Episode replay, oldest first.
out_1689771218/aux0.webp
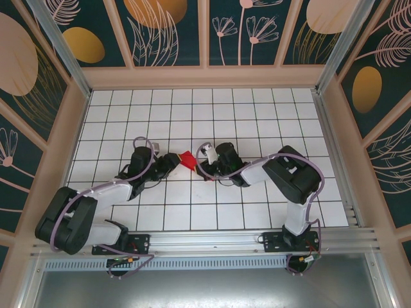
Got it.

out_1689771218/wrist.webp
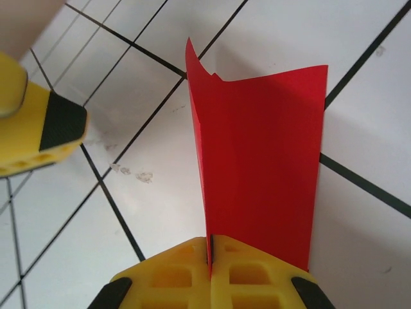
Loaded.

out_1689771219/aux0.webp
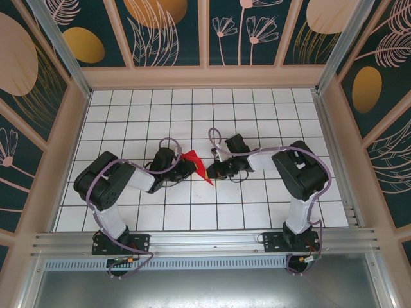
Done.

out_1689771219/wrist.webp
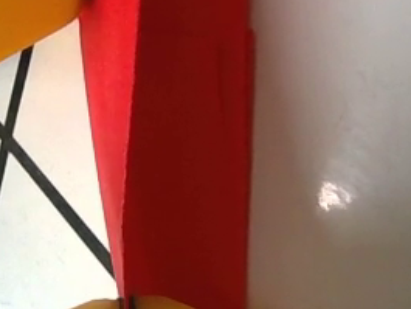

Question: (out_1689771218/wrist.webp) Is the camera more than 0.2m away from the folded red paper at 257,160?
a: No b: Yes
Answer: a

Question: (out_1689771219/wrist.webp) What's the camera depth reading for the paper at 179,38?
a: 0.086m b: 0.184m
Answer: a

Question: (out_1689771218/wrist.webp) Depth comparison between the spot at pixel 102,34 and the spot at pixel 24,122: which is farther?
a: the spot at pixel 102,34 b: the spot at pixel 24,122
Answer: a

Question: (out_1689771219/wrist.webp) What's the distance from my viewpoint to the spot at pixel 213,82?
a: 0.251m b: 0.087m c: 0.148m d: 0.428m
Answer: b

